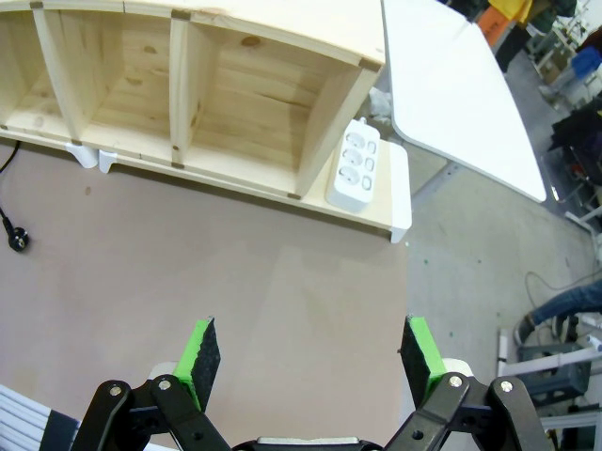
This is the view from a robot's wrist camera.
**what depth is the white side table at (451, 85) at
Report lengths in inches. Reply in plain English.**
Seen from the camera, the white side table at (451, 85) lies at a depth of 39.6 in.

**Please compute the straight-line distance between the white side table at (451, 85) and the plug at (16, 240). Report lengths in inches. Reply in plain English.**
Straight-line distance, the white side table at (451, 85) to the plug at (16, 240): 48.9 in.

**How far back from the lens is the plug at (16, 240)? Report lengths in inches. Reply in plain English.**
Looking through the camera, the plug at (16, 240) is about 15.8 in away.

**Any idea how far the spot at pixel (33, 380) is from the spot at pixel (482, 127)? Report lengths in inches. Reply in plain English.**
The distance separating the spot at pixel (33, 380) and the spot at pixel (482, 127) is roughly 49.8 in.

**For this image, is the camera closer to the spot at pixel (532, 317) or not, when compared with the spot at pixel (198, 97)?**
nope

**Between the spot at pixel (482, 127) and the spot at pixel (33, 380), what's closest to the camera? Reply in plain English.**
Between the spot at pixel (482, 127) and the spot at pixel (33, 380), the one that comes first in depth is the spot at pixel (33, 380).

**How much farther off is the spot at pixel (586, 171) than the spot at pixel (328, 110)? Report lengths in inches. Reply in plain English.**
The spot at pixel (586, 171) is farther from the camera than the spot at pixel (328, 110) by 79.0 in.

